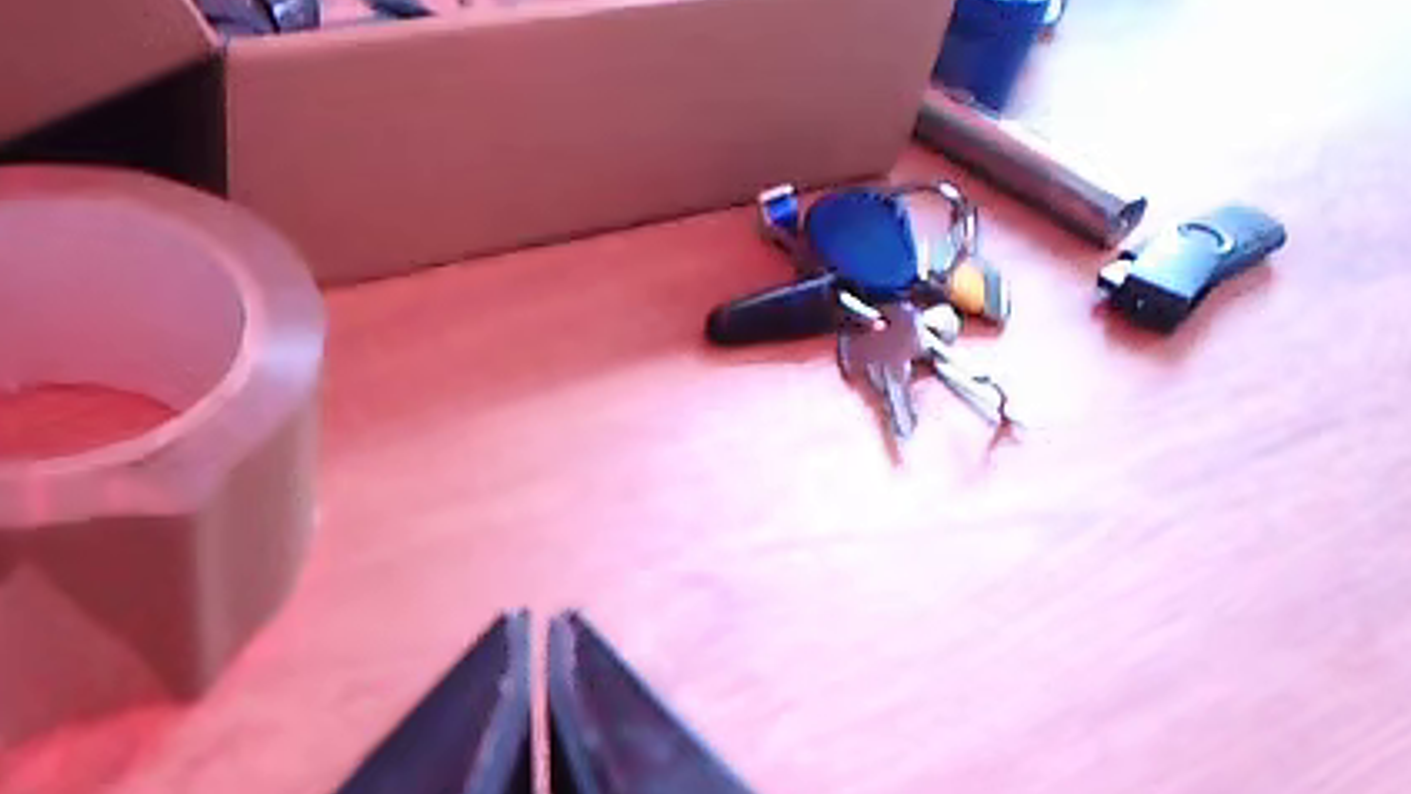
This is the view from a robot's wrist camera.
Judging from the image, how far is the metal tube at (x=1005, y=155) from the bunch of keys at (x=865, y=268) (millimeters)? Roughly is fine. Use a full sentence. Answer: Taking depth into account, the metal tube at (x=1005, y=155) and the bunch of keys at (x=865, y=268) are 85 mm apart.
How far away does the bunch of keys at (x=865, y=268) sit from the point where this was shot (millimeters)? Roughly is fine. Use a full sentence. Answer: The bunch of keys at (x=865, y=268) is at a depth of 379 mm.
